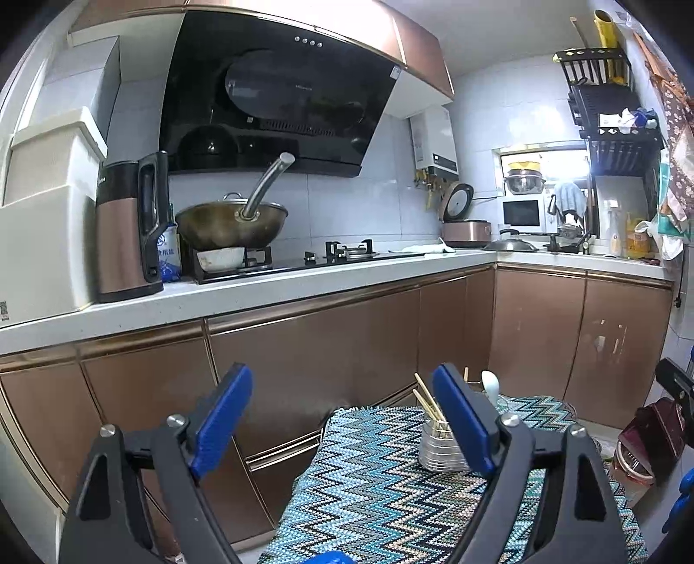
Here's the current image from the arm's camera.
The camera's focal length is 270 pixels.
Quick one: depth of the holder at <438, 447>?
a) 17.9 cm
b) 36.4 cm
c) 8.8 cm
b)
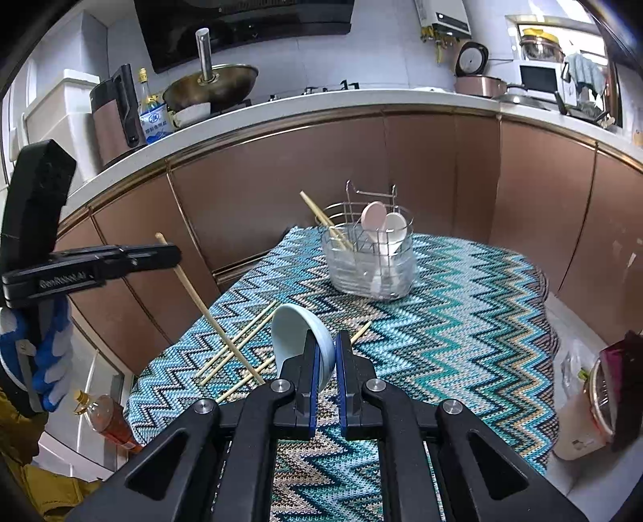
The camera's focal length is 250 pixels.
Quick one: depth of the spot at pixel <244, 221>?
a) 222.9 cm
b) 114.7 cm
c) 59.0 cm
c)
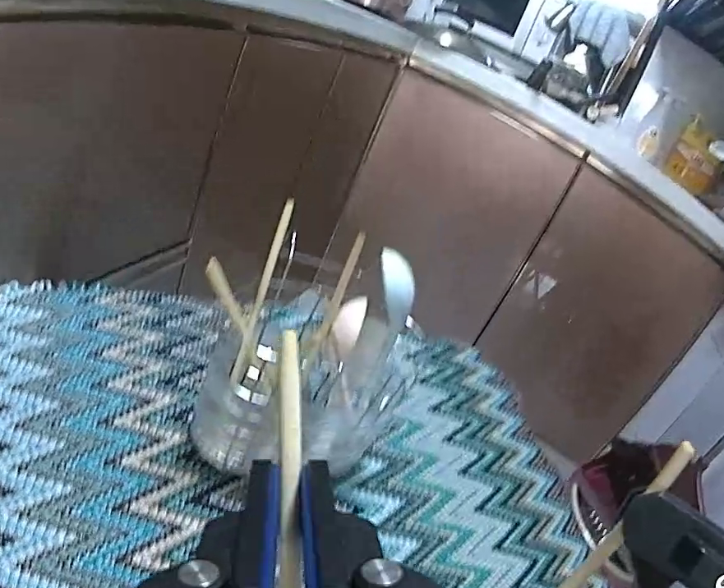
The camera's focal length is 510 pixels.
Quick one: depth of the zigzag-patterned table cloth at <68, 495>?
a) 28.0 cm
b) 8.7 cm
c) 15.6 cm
a)
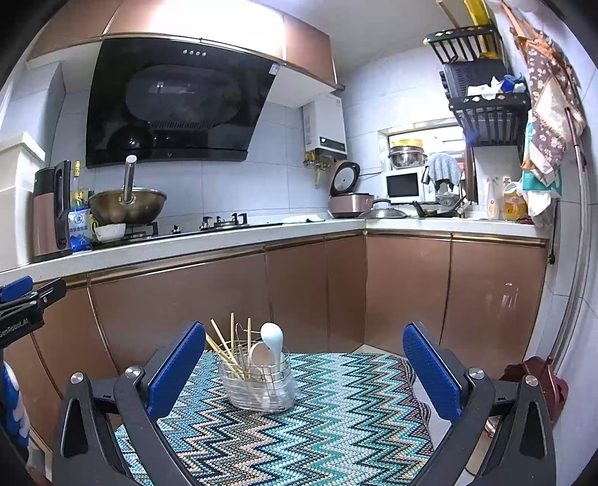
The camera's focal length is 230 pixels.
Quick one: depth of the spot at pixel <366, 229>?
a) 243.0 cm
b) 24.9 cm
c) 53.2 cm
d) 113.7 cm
d)
